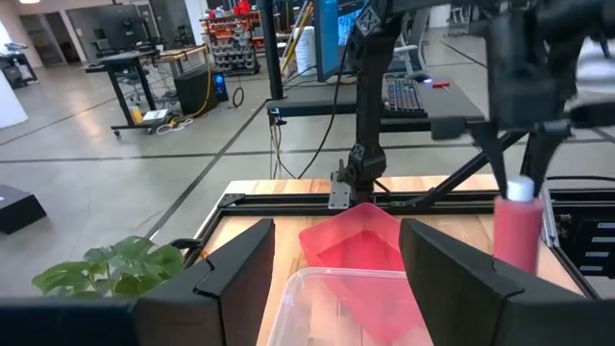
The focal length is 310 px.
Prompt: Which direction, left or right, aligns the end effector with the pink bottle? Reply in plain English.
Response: Right for the pink bottle.

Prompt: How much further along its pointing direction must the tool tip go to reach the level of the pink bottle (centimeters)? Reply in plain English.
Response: That'd be 22.0 cm.

